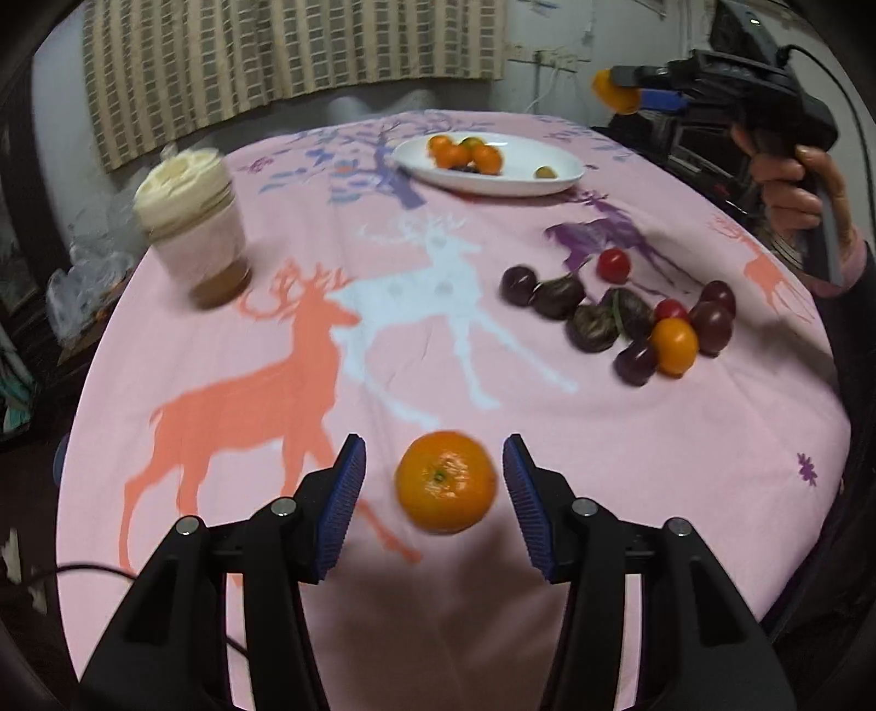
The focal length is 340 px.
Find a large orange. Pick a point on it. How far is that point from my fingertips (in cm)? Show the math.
Where the fingertips would meet: at (433, 448), depth ≈ 13.1 cm
Large orange: at (445, 475), depth ≈ 12.7 cm
Ahead = object depth − fingertip depth = 12.7 − 13.1 = -0.4 cm
Right of the fingertips ≈ 0.5 cm
Down from the fingertips ≈ 1.0 cm
Distance = √(ahead² + right² + down²) = √((-0.4)² + 0.5² + 1.0²) = 1.2 cm
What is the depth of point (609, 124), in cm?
102.9
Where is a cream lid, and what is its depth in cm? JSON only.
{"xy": [186, 184], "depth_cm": 16.0}
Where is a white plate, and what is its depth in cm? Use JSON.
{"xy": [524, 156], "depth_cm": 44.0}
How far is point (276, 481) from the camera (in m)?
0.150
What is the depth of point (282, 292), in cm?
24.0
